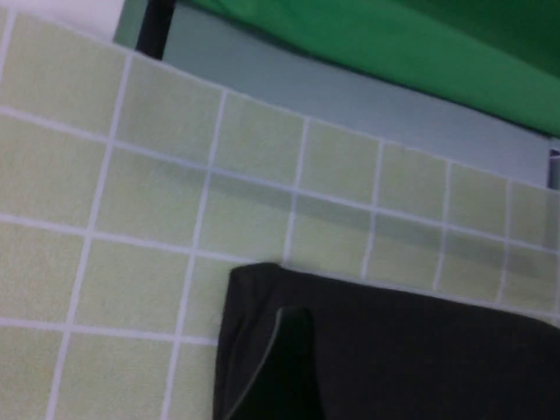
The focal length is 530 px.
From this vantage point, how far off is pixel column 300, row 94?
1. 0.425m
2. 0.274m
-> 2. 0.274m
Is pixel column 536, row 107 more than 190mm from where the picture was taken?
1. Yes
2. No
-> 1. Yes
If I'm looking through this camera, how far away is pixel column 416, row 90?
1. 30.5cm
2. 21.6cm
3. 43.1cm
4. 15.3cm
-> 1. 30.5cm
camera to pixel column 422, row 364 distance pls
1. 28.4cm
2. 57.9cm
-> 1. 28.4cm
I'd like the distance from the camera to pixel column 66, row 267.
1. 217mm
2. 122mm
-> 1. 217mm
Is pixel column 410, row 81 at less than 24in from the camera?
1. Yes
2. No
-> 1. Yes
